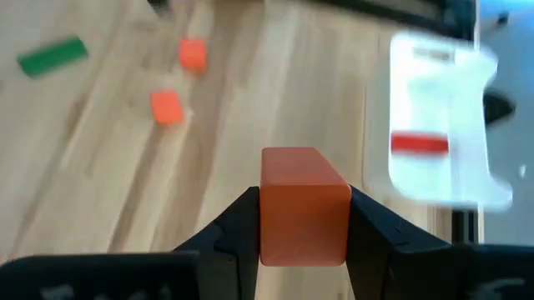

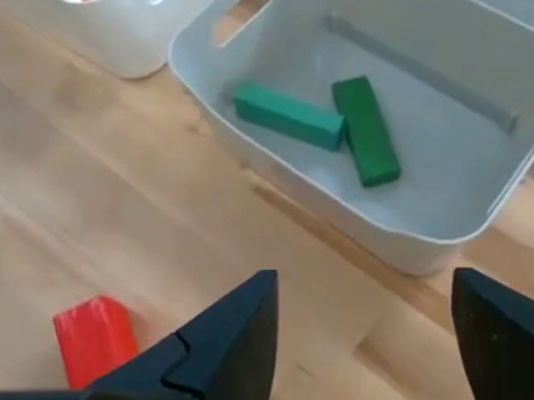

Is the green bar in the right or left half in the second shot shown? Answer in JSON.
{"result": "right"}
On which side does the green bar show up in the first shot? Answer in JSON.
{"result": "left"}
